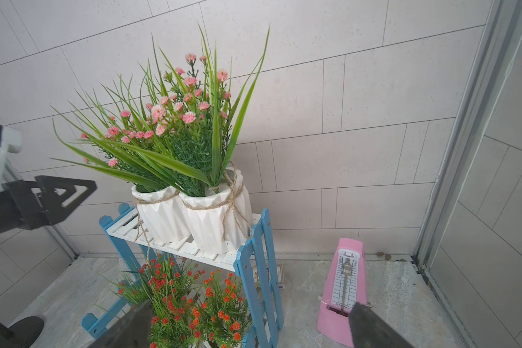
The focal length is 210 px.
horizontal and vertical gripper correction for the pink plant at pixel (189,115): Left by 54 mm, then up by 64 mm
